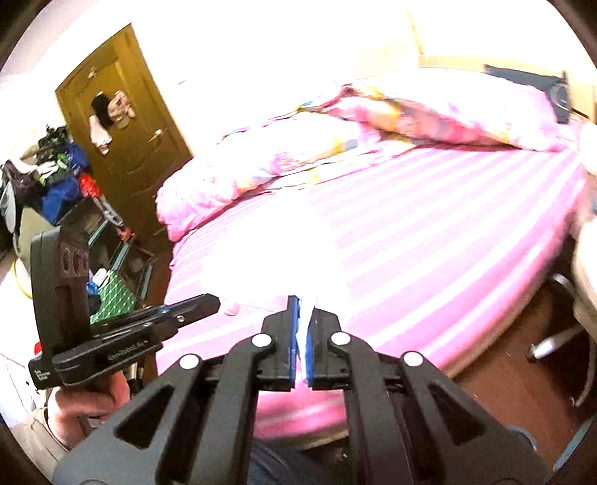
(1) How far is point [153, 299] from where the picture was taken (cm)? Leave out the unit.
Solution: 143
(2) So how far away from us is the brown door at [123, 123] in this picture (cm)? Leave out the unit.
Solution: 122
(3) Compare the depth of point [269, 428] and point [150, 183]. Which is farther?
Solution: point [150, 183]
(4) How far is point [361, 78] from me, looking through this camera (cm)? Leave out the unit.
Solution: 165
